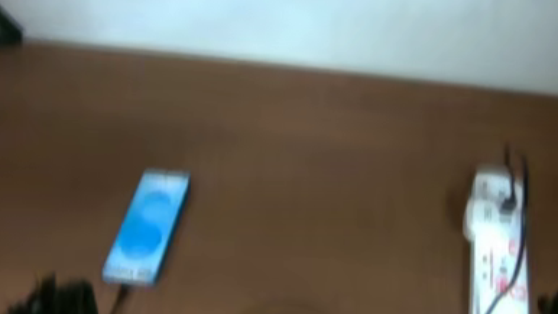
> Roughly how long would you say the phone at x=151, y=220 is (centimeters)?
Approximately 16.1 cm.
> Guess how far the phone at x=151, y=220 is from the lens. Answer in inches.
Approximately 25.1 in.
